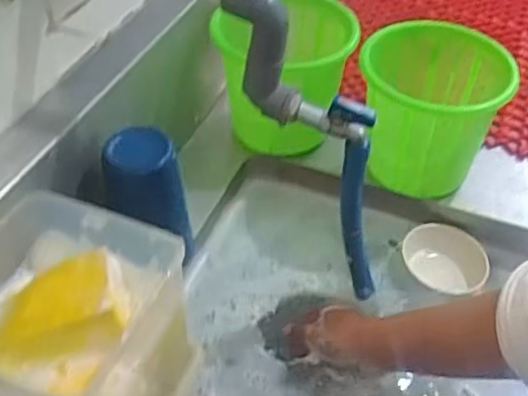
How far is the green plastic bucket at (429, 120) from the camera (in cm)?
70.7
